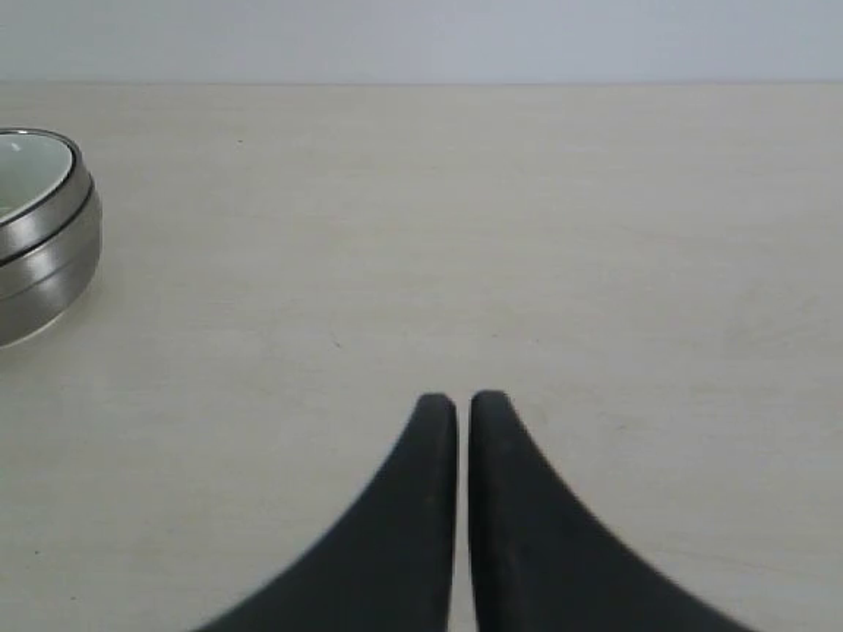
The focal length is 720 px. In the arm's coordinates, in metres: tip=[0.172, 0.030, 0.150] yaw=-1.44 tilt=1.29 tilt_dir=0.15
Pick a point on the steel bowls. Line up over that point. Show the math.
Steel bowls: pixel (43, 255)
Spot straight below the gripper: below the image
Gap right in the image ≈ -0.215 m
Gap up in the image ≈ 0.214 m
Image right, in the arm's axes = (cos(yaw), sin(yaw)) = (cos(-1.44), sin(-1.44)) = (0.130, -0.991)
Image up, in the arm's axes = (-sin(yaw), cos(yaw)) = (0.991, 0.130)
Move = gap right × image right + gap up × image up = -0.215 × (0.130, -0.991) + 0.214 × (0.991, 0.130) = (0.184, 0.241) m
Target = tip + move = (0.172, 0.030) + (0.184, 0.241) = (0.356, 0.271) m
Distance to move = √(0.184² + 0.241²) = 0.303 m
Lined up before moving (within 0.02 m)? 0.303 ≥ 0.02, so no
